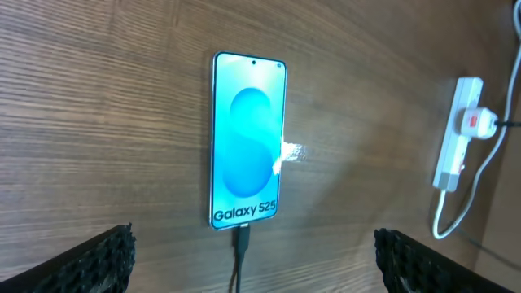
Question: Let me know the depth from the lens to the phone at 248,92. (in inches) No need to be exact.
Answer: About 9 inches.

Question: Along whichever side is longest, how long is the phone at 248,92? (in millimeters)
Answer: About 143 millimeters.

